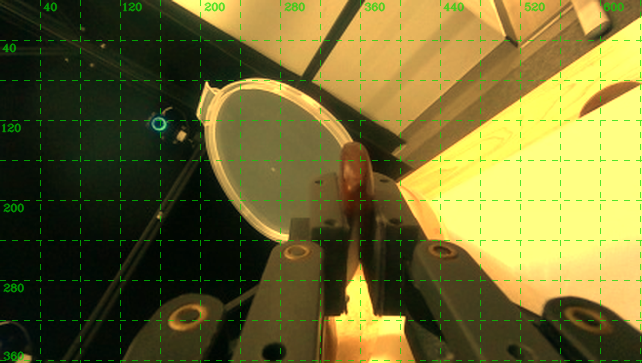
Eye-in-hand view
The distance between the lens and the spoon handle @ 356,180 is 0.09 metres.
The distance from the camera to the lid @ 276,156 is 0.25 metres.
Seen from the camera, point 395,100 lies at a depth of 1.89 metres.
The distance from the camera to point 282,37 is 1.67 metres.
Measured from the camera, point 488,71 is 1.66 metres away.
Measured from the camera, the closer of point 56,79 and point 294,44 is point 56,79.
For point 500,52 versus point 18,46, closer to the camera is point 18,46.
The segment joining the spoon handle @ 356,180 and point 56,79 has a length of 1.56 metres.
